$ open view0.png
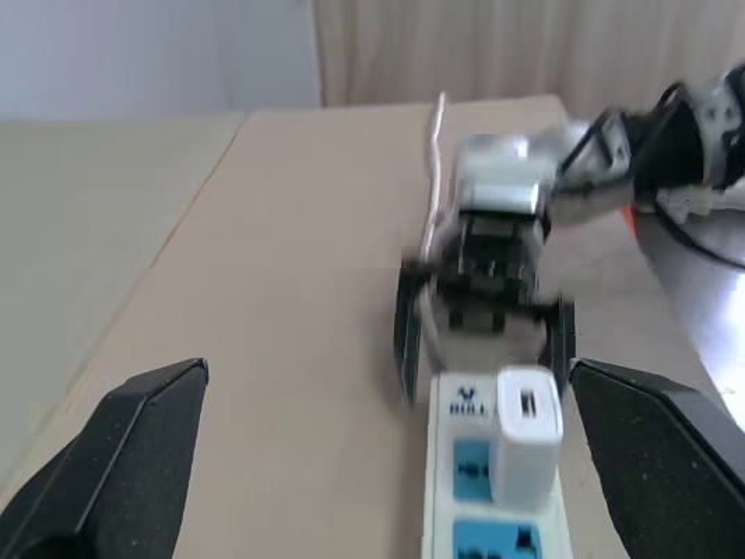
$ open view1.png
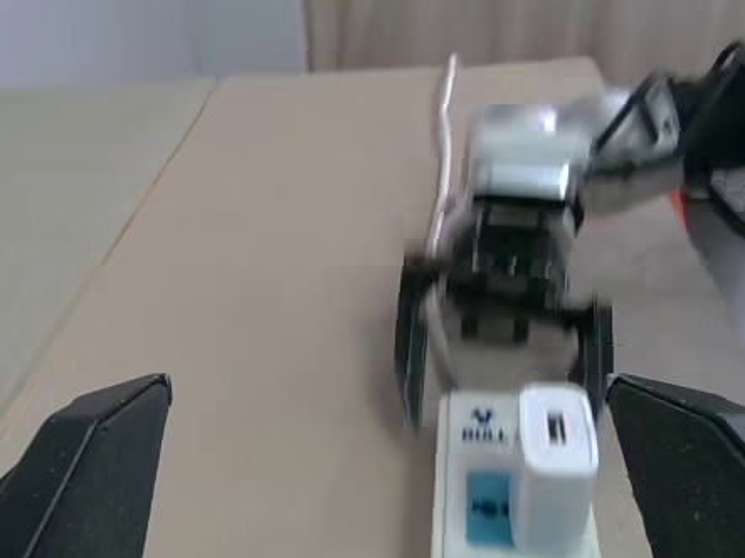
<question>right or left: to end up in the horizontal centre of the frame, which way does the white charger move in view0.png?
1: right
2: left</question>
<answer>2</answer>
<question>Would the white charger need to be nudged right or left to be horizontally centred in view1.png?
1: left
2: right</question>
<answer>1</answer>
